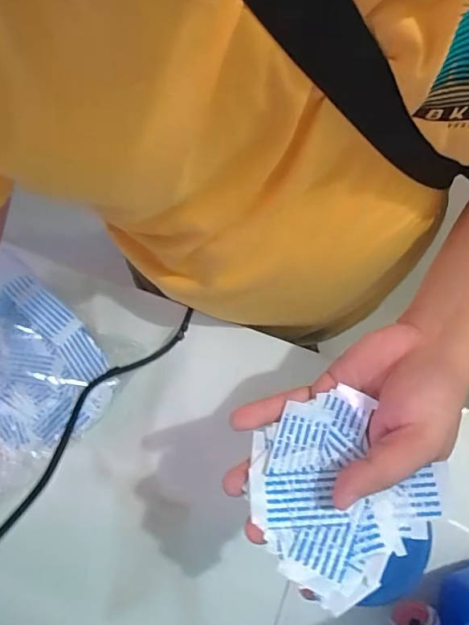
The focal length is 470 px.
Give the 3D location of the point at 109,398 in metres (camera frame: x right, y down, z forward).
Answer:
(-0.118, 0.081, 0.453)

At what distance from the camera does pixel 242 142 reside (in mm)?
262

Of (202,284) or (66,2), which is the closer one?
(66,2)

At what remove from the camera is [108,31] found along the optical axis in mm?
195

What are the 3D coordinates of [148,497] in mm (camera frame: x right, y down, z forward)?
(-81, 175, 451)

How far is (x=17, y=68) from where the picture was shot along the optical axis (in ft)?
0.671

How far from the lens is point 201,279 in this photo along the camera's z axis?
1.248ft

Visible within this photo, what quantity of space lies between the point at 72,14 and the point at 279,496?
10.48 inches

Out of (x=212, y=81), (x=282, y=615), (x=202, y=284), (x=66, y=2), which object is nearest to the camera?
(x=66, y=2)

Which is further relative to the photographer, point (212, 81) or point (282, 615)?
point (282, 615)

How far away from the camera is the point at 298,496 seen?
0.930ft

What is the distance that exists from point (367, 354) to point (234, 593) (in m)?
0.272

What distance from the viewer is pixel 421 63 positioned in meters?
0.207

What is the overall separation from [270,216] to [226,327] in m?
0.192

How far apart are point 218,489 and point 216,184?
0.298 m

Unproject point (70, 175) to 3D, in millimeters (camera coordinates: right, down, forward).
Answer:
(-90, -75, 260)

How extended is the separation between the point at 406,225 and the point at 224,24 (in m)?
0.208

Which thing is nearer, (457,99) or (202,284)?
(457,99)

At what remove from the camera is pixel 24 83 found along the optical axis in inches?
8.26

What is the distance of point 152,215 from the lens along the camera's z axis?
12.41 inches

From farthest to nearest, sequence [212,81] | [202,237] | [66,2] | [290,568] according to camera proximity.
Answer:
[202,237]
[290,568]
[212,81]
[66,2]

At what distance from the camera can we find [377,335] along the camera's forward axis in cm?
30.8

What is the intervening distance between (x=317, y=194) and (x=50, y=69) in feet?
0.566
